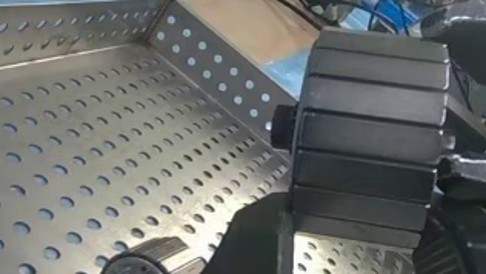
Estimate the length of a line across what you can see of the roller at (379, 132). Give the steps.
True size: about 3.6 cm
Opposite edges: (362, 240), (395, 37)
Size in the image = sqrt((395 - 362)^2 + (240 - 37)^2) = 206 px
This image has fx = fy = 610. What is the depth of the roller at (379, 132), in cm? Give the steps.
Depth = focal length * true size / size in the image = 610 * 3.6 / 206 = 10.7 cm
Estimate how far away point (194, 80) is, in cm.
43.1
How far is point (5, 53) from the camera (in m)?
0.287
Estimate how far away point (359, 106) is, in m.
0.099
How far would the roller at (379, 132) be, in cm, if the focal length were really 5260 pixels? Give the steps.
Depth = focal length * true size / size in the image = 5260 * 3.6 / 206 = 91.9 cm
